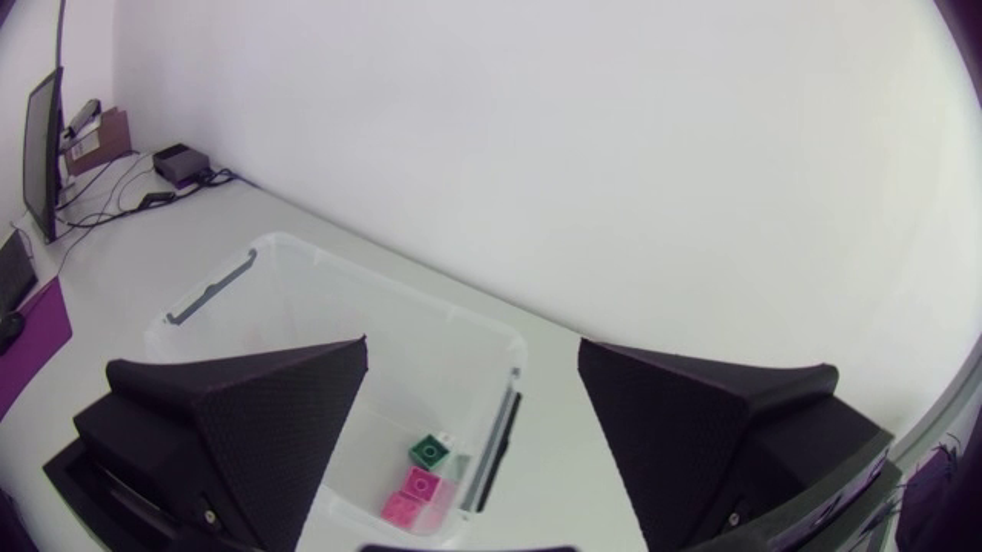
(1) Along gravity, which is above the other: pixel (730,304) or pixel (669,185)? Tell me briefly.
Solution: It's pixel (669,185).
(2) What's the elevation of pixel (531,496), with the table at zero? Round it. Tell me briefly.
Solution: Its height is 0 centimeters.
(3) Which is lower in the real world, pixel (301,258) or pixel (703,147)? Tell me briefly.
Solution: Pixel (301,258) is lower.
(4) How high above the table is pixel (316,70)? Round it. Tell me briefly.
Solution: Its height is 30 centimeters.
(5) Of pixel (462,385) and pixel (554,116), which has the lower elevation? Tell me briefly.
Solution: Pixel (462,385) is lower.
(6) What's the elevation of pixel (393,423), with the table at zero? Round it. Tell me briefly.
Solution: Its height is 0 centimeters.
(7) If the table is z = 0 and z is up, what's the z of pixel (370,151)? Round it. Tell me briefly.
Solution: Its height is 17 centimeters.
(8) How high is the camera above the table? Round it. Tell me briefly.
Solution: The camera is at 38 centimeters.
